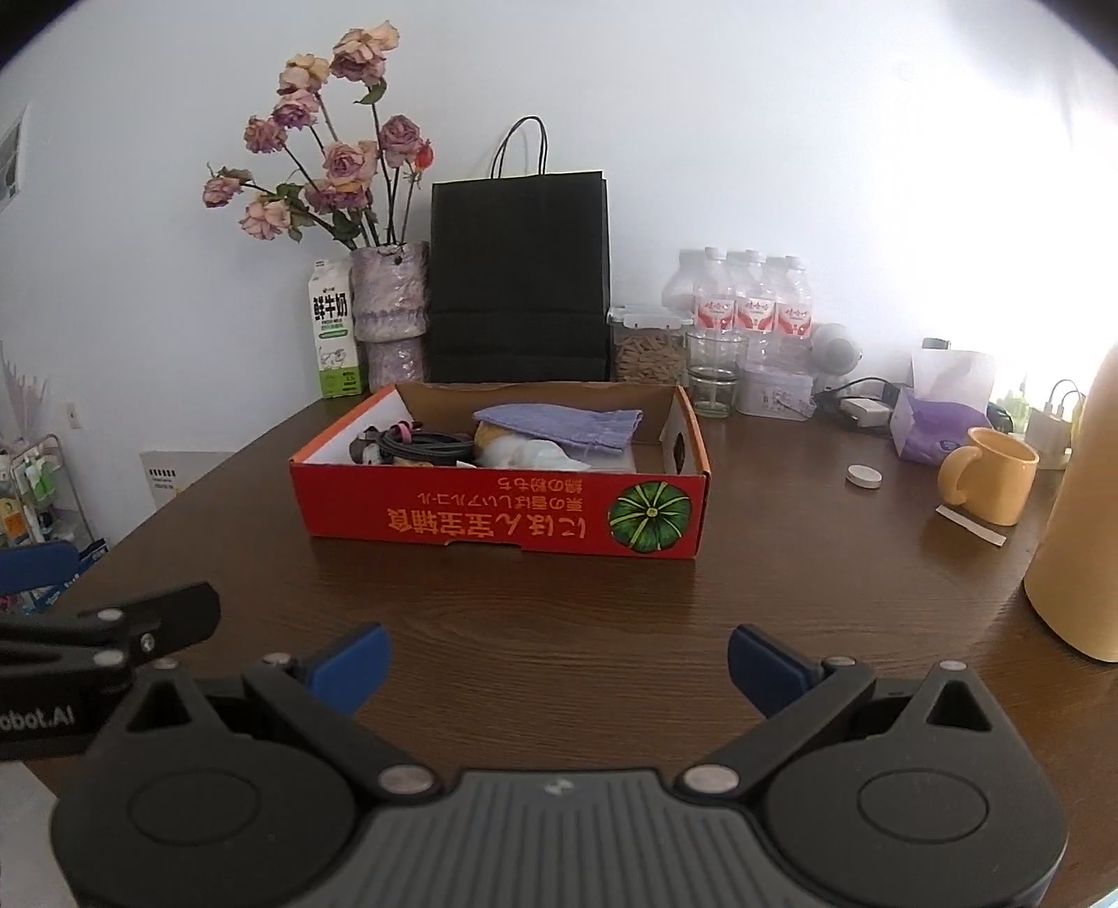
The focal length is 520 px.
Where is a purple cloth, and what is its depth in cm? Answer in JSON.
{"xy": [572, 427], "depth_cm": 47.9}
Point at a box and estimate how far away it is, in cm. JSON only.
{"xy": [599, 512], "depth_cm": 36.8}
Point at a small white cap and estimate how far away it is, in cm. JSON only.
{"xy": [859, 474], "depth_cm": 49.4}
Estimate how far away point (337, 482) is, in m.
0.38
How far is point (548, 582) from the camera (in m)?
0.36
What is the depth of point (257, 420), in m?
0.97
